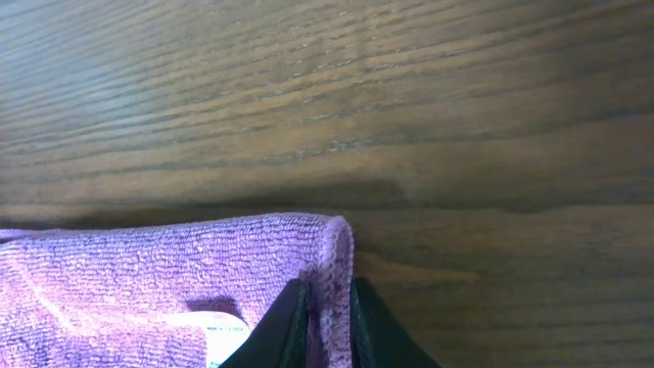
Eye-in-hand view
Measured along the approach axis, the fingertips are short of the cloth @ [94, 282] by 1.4 inches.
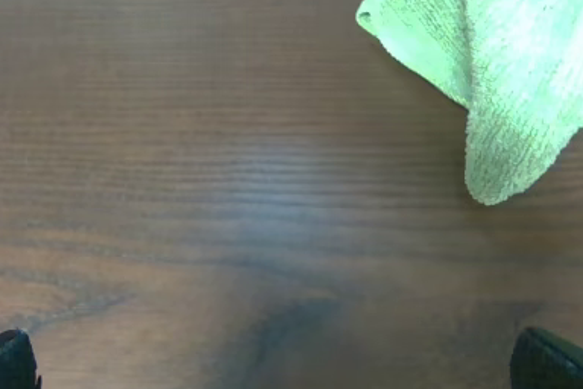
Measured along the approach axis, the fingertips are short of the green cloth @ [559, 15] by 4.9 inches.
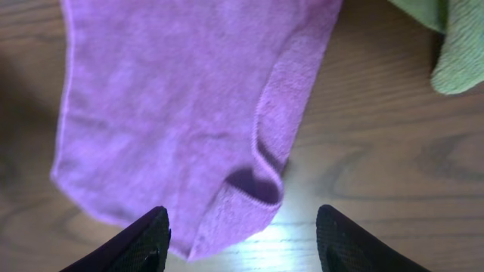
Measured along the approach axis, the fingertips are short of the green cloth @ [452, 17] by 4.3 inches.
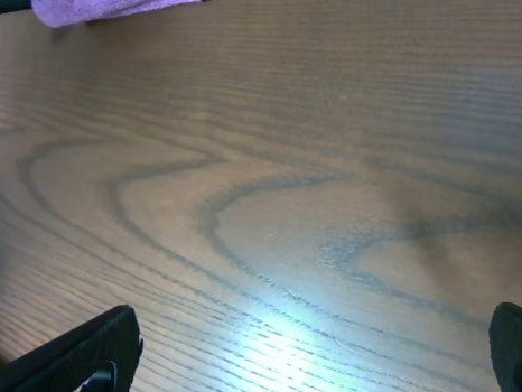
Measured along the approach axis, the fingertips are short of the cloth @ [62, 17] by 9.9 inches.
